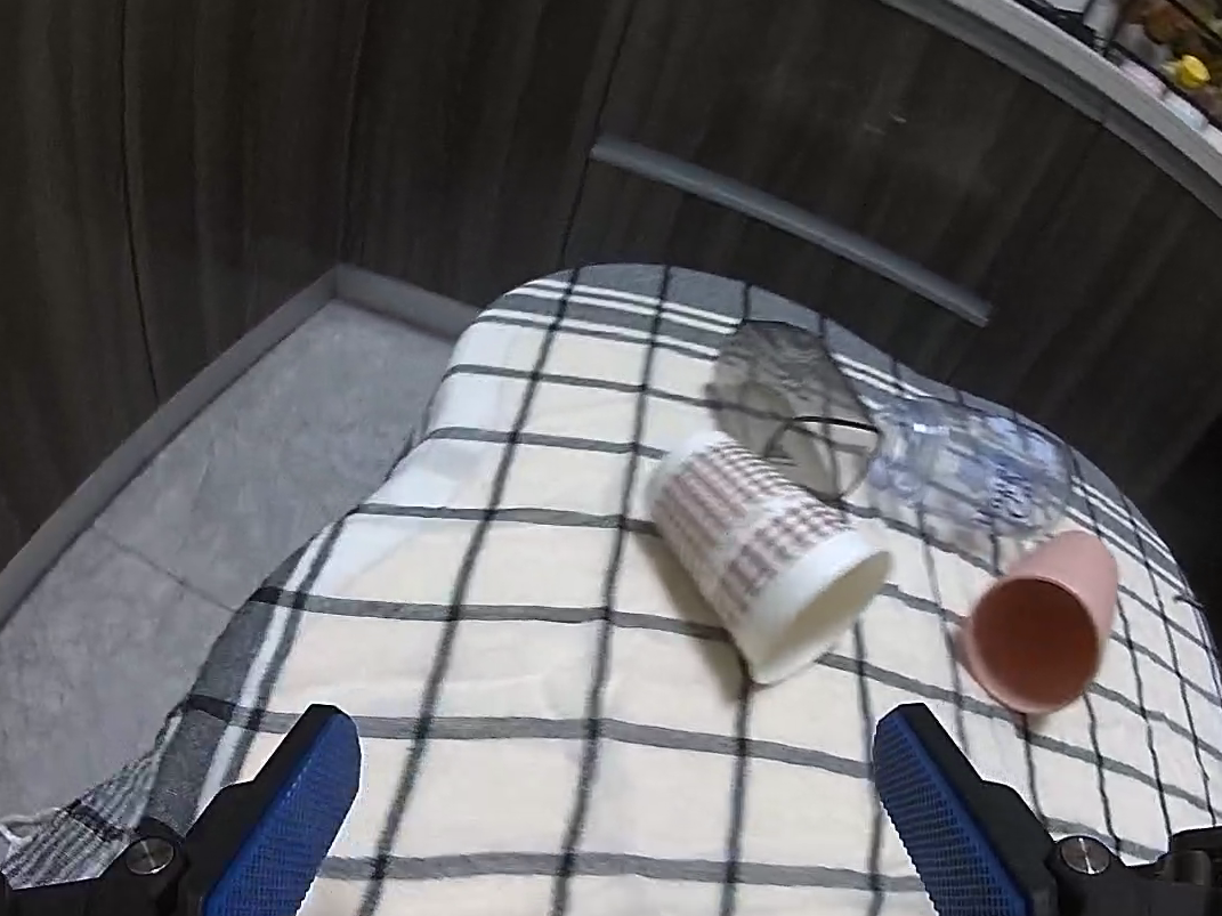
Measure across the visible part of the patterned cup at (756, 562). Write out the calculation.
Physical size ~ 10.5 cm
Edge pixels: (652, 477), (841, 632)
Size in pixels = sqrt((841 - 652)**2 + (632 - 477)**2) = 244 px
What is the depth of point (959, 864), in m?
0.078
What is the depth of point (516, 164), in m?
0.896
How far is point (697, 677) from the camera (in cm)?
27.6
